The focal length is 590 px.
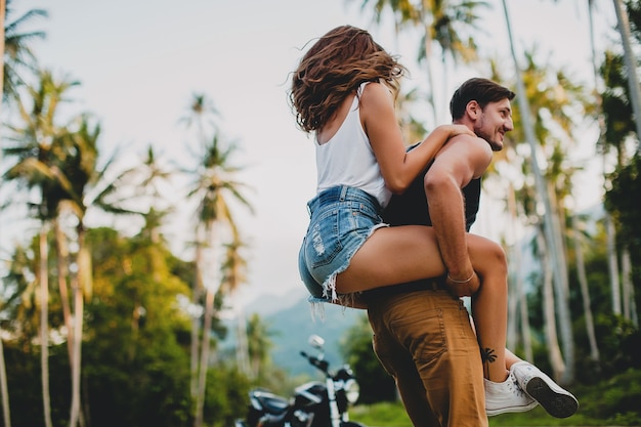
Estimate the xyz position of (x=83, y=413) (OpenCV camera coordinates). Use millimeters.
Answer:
(-11189, 9425, 27781)

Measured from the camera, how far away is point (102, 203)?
25328 millimetres

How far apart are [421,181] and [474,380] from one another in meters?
0.59

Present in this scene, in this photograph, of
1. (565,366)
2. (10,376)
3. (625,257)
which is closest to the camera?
(565,366)

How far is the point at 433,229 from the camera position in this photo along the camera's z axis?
64.0 inches

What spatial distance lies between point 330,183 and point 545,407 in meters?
0.92

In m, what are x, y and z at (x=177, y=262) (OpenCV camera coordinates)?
(-10.63, 3.66, 43.81)

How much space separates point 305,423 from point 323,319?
4.35m

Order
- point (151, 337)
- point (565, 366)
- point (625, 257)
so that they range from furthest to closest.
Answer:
point (151, 337)
point (625, 257)
point (565, 366)

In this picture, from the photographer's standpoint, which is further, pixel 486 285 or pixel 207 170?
pixel 207 170

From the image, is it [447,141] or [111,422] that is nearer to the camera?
[447,141]

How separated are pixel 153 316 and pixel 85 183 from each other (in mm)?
10752

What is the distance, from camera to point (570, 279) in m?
37.8

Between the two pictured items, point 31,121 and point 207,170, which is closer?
point 31,121

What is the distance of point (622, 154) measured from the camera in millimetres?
16266

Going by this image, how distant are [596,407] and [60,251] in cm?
2133

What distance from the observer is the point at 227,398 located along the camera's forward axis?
31.6 metres

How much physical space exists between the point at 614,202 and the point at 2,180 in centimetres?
2138

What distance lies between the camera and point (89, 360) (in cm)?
2891

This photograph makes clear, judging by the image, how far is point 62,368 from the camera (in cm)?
2841

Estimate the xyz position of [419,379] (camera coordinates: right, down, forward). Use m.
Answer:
(0.34, 0.56, 2.00)

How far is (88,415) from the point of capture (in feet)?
91.2

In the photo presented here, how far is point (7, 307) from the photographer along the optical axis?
32188mm
